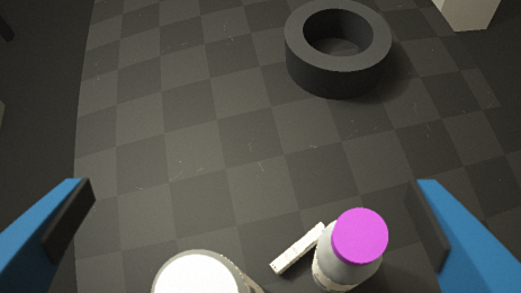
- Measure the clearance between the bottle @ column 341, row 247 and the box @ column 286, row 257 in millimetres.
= 8
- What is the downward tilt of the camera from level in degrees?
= 61
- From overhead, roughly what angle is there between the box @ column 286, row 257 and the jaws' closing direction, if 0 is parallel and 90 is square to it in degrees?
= 40
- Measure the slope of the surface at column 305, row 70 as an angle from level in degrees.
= 90
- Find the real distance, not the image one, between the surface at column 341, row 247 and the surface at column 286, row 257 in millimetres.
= 115
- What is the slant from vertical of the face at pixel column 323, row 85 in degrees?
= 0
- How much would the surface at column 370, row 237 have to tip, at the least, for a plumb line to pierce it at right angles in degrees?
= 0
